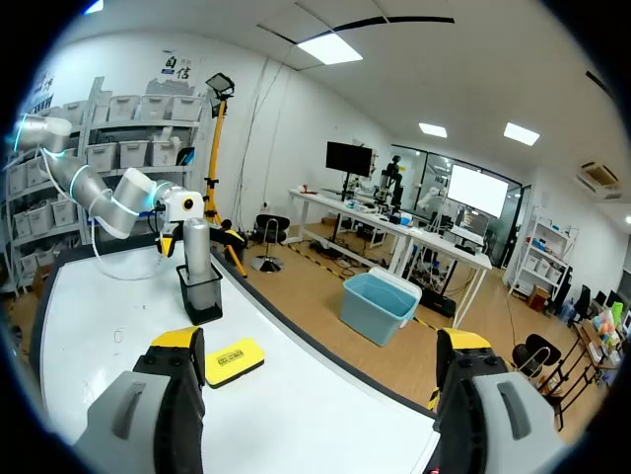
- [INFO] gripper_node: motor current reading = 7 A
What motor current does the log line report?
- The log line reports a motor current of 7 A.
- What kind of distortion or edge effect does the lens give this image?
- The image has a fisheye look, with curved lines and dark corners.
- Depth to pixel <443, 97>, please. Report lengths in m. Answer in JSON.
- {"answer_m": 2.17}
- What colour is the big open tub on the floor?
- The tub is light blue.
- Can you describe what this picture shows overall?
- It is a wide-angle view of a workshop or lab, with a white table in front and gripper jaws at the bottom edge. A robot arm reaches over the table near a black container, and a yellow and black eraser lies on the surface. Behind are shelves of bins, a long white workbench with screens and equipment, and a wooden-looking floor.
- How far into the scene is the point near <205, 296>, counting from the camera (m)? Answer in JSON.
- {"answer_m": 0.33}
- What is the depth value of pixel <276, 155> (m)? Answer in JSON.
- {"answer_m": 2.83}
